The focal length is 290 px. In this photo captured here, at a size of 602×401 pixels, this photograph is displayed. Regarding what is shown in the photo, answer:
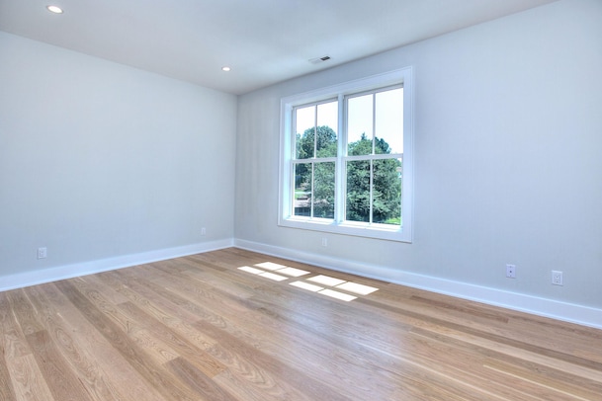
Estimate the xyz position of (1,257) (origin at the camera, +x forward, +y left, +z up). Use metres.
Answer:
(3.00, 3.12, -0.59)

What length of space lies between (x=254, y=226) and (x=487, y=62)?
12.4 ft

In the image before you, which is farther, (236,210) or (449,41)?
(236,210)

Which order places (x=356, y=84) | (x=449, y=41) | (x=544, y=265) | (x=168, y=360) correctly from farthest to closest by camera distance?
(x=356, y=84), (x=449, y=41), (x=544, y=265), (x=168, y=360)

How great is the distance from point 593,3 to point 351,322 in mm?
3225

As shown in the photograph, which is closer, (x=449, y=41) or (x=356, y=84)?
(x=449, y=41)

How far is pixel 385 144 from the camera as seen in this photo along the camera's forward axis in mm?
3533

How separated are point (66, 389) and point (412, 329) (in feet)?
7.35

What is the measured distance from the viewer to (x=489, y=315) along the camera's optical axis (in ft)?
8.20

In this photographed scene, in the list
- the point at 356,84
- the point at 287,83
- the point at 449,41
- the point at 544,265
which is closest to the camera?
the point at 544,265

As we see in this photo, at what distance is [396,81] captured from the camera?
3.38 meters

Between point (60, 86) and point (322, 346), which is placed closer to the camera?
point (322, 346)

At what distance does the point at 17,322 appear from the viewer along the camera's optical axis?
2.29 m

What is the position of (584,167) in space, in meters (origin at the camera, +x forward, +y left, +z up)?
(2.37, -2.32, 0.27)

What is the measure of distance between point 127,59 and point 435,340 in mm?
4530

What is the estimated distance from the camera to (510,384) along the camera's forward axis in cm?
161

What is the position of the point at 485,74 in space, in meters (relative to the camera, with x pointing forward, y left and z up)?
(2.79, -1.77, 1.21)

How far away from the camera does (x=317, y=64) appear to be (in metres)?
3.81

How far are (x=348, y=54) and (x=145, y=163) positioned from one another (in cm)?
308

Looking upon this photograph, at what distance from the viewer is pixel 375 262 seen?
351 centimetres

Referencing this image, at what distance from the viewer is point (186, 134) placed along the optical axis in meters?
4.54

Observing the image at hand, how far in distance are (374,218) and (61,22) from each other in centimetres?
388

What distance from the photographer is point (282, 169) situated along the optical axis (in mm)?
4555
